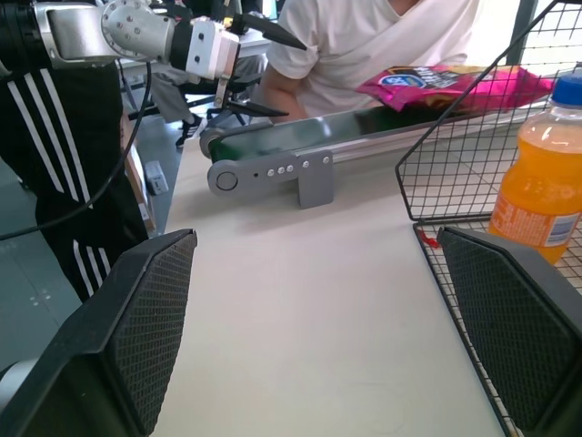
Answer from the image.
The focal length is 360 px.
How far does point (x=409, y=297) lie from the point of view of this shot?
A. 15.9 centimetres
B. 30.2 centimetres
B
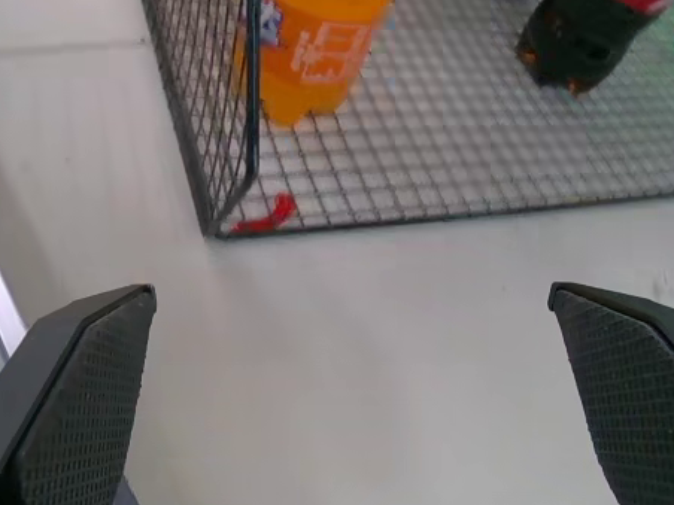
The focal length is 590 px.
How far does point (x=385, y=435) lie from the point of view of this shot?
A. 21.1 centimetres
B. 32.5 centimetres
A
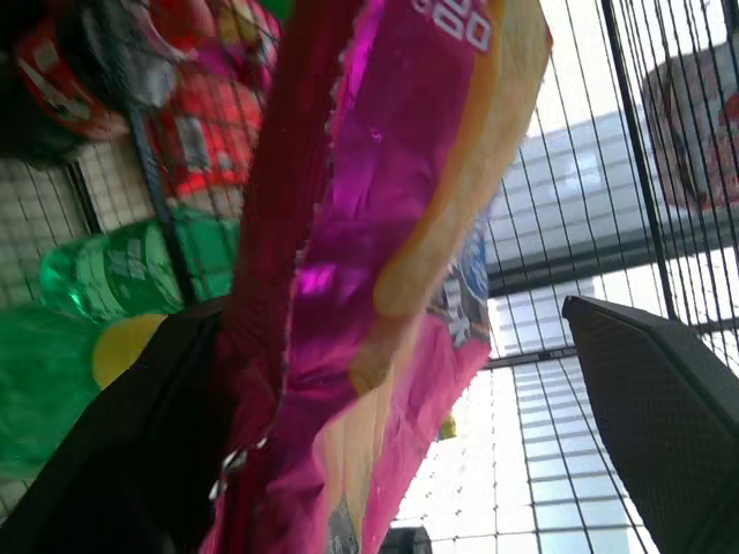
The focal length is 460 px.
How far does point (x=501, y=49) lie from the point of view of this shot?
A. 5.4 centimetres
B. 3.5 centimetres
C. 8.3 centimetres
C
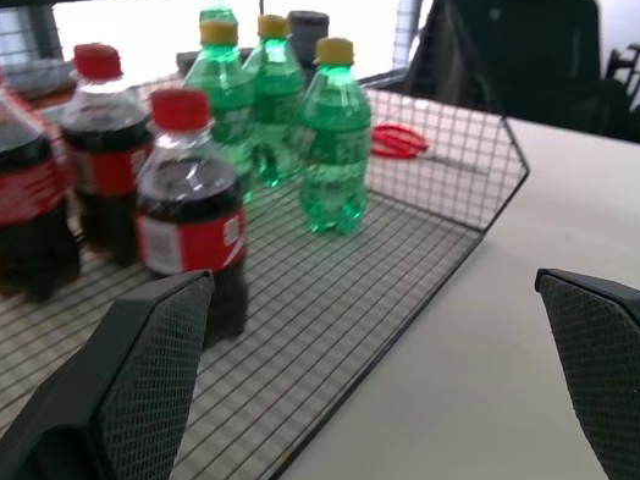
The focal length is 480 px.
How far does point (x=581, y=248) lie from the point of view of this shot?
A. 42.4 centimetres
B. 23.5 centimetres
A
